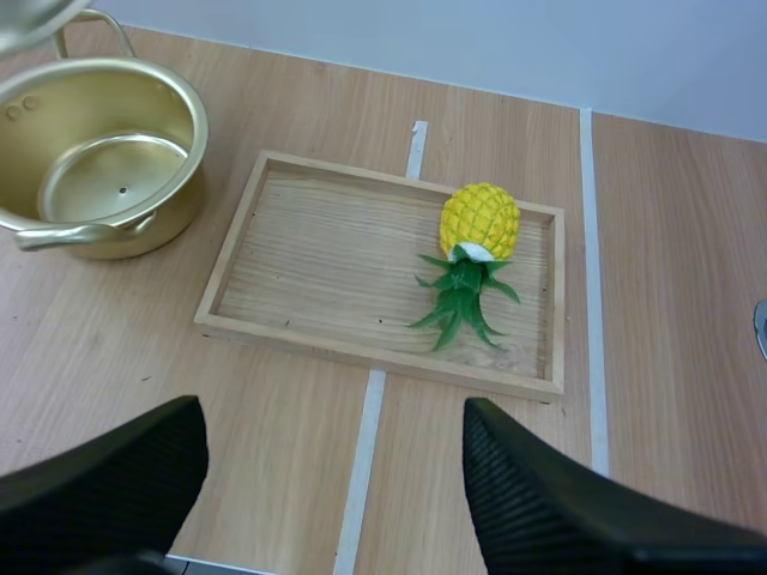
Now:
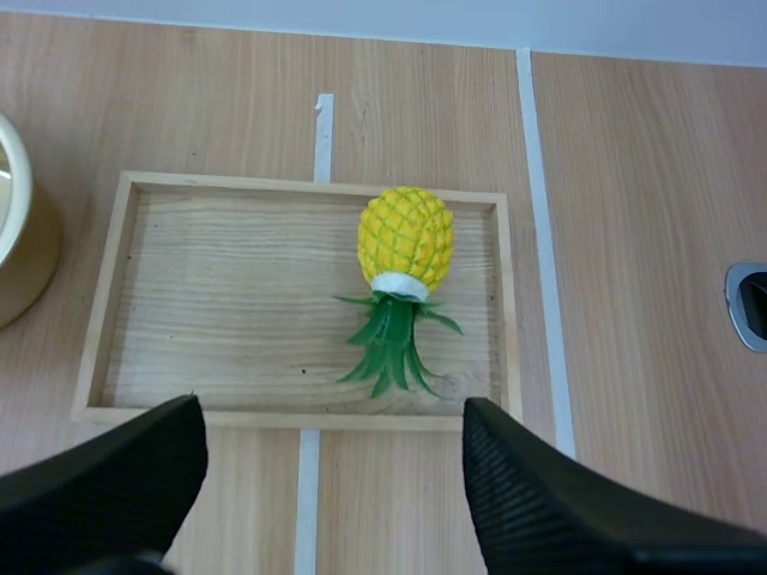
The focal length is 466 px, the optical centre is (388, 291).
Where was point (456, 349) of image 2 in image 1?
[509, 325]
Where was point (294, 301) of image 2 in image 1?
[379, 266]
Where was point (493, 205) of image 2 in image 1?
[552, 217]
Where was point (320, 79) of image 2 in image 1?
[418, 110]
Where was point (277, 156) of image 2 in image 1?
[378, 160]
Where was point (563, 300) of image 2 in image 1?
[605, 304]
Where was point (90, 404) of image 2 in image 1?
[210, 312]
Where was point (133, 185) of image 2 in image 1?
[268, 161]
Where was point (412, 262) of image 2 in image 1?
[486, 237]
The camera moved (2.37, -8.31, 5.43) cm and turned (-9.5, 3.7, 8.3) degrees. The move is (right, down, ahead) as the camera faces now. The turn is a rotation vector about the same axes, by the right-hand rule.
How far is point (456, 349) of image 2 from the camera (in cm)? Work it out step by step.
Same point in image 1: (509, 325)
Lens distortion: small
Without the rotation = (509, 325) rotated by (9.5, -3.7, -8.3) degrees = (476, 232)
Disparity in y = 232 - 349 = -117 px
Pixels from centre = 232 - 291 = -59 px
Depth = (focal length * move down - pixels from centre * move ahead) / disparity = (466 * (-8.31) - (-59) * 5.43) / (-117) = (-3872.46 - (-320.37)) / (-117) = -3552.09 / (-117) = 30.4 cm
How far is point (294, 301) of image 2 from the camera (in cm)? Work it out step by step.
Same point in image 1: (379, 266)
Lens distortion: small
Without the rotation = (379, 266) rotated by (9.5, -3.7, -8.3) degrees = (339, 191)
Disparity in y = 191 - 301 = -110 px
Pixels from centre = 191 - 291 = -100 px
Depth = (focal length * move down - pixels from centre * move ahead) / disparity = (466 * (-8.31) - (-100) * 5.43) / (-110) = (-3872.46 - (-543)) / (-110) = -3329.46 / (-110) = 30.3 cm
